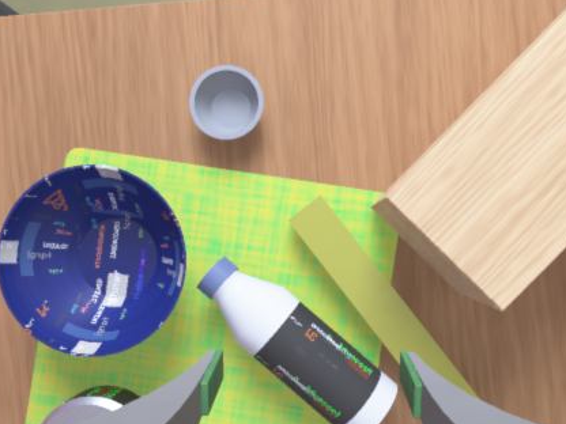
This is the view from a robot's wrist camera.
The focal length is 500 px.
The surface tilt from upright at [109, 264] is 90°.
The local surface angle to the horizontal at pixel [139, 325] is 55°.
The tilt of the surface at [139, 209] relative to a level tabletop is 47°.
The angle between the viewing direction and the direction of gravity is 6°.
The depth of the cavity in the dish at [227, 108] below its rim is 2 cm.
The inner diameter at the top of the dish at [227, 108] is 5 cm.
